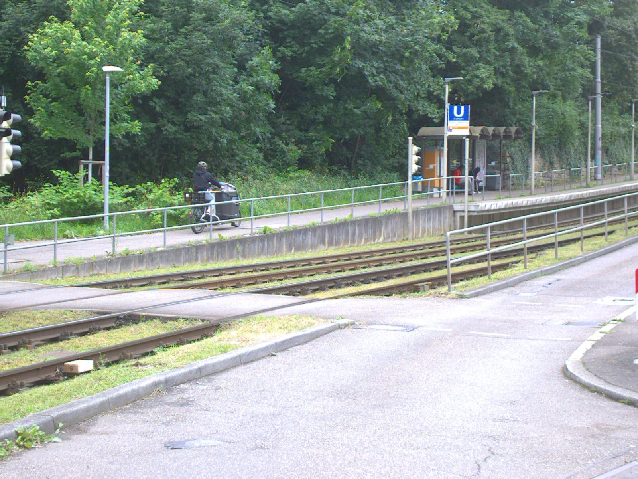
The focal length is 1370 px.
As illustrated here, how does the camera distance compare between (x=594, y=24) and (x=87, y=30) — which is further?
(x=594, y=24)

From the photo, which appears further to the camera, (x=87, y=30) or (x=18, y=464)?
(x=87, y=30)

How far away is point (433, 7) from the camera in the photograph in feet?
167

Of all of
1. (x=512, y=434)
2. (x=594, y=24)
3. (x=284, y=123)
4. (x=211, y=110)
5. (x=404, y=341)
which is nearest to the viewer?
(x=512, y=434)

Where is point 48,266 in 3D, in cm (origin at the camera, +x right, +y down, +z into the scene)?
(-511, 50, 2572)

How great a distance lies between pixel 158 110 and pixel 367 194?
8.76 m

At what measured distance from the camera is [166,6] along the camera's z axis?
42501mm

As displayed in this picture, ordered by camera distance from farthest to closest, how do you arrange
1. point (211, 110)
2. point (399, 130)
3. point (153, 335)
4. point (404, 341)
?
point (399, 130) → point (211, 110) → point (153, 335) → point (404, 341)

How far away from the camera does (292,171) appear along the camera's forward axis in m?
46.2

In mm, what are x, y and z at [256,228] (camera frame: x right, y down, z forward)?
(-1617, -295, 35265)

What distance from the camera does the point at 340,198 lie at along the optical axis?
1747 inches

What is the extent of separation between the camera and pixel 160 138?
40514 mm

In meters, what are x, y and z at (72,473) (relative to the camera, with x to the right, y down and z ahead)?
(-1.42, 1.34, 7.85)

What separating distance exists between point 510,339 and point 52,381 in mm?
5390

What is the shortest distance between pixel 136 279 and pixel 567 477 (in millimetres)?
17386

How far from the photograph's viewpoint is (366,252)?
114 ft

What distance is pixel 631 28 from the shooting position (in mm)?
74158

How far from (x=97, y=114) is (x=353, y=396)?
1214 inches

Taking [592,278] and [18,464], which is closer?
[18,464]

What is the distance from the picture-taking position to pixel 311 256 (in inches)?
1346

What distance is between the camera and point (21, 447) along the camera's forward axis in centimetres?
844

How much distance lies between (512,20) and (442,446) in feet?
160

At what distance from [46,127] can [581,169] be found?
35.8m
